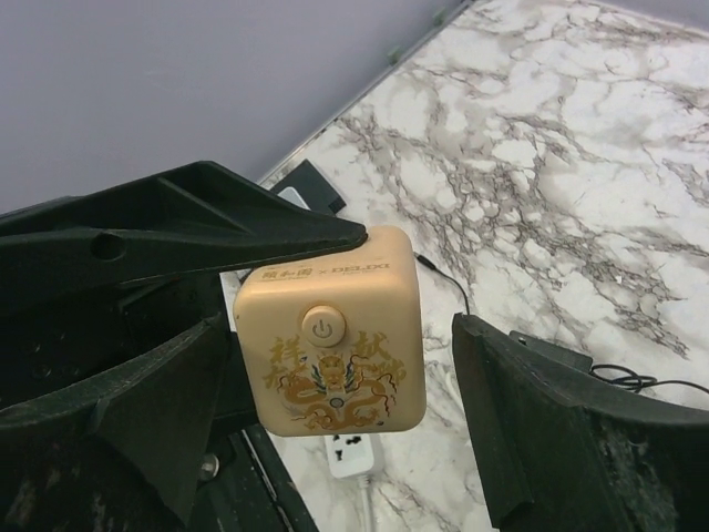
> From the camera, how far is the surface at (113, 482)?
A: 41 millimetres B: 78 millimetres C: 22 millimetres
B
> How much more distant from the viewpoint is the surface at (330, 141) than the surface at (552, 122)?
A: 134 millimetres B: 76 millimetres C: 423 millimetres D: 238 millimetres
A
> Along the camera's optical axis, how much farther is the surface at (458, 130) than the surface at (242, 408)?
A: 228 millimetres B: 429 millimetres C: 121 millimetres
B
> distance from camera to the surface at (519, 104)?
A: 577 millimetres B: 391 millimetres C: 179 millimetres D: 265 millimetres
A
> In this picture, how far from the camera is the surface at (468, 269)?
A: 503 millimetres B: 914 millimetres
A
